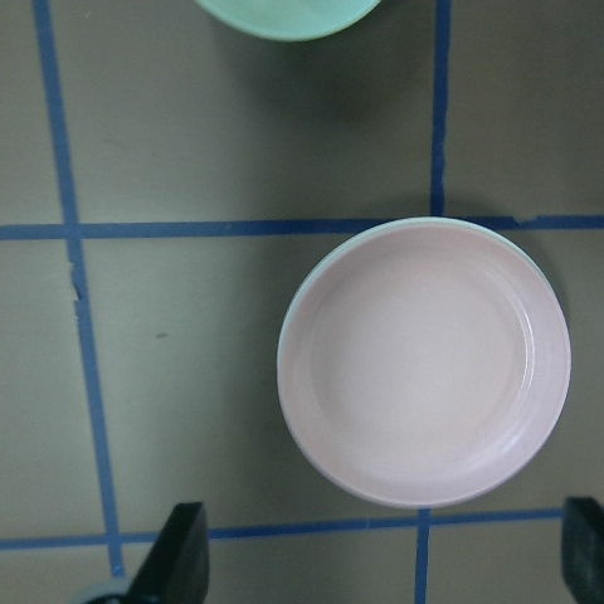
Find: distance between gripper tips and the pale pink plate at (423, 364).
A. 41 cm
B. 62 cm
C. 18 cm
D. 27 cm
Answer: D.
